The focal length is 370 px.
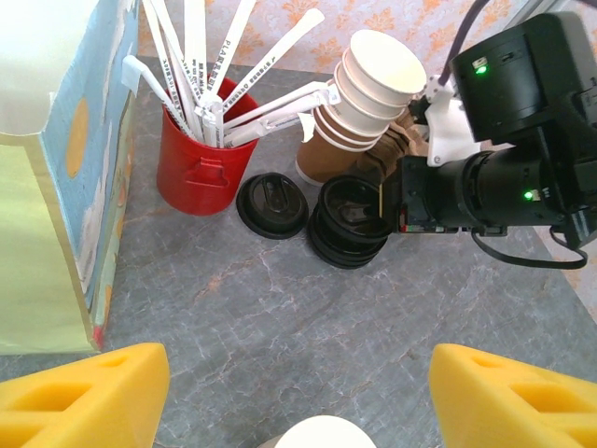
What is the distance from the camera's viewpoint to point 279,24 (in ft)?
1.760

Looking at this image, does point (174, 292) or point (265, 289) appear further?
point (265, 289)

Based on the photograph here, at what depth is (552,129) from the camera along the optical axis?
21.6 centimetres

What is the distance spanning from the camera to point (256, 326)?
0.370 m

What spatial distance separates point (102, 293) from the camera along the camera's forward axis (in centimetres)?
27.7

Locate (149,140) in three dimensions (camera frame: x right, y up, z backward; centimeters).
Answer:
(-17.2, 10.1, -43.6)

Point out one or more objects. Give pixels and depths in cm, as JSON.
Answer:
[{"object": "lidless cup", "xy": [317, 432], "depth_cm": 23.6}]

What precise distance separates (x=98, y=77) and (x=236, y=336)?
0.267 meters

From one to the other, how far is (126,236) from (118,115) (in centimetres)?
16.3

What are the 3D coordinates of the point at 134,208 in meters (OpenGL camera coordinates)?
(-0.168, 0.017, -0.386)

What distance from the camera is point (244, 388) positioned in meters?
0.337

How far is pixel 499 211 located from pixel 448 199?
4.6 cm

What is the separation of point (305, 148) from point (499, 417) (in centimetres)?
41.8

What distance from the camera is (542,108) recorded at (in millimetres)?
215

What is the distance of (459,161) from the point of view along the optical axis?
0.292 meters

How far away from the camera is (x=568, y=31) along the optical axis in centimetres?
20.0

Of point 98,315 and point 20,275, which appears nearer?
point 20,275
